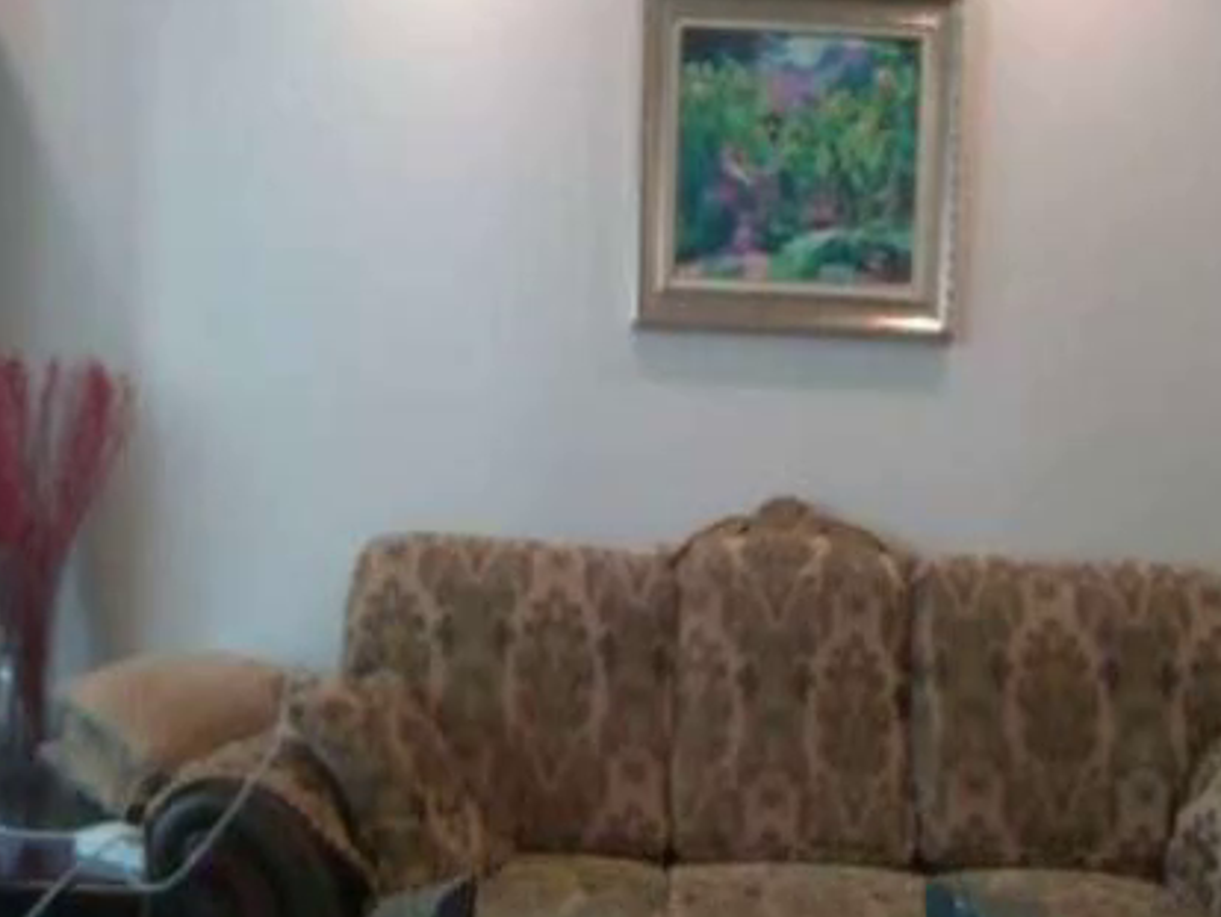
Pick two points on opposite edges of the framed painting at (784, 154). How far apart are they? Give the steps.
Physical span ≈ 75.8 cm
Edges: (644, 150), (954, 160)
Span in pixels = sqrt((954 - 644)^2 + (160 - 150)^2) = 310 px
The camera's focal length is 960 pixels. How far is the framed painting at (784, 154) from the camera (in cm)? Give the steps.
Distance from the camera = focal length * physical span / span in pixels = 960 * 75.8 / 310 = 234.7 cm
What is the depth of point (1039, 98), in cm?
234.7
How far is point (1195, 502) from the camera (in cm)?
236.6
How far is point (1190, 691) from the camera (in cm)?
204.8
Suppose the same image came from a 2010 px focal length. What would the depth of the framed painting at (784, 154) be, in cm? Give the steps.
Distance from the camera = focal length * physical span / span in pixels = 2010 * 75.8 / 310 = 491.5 cm
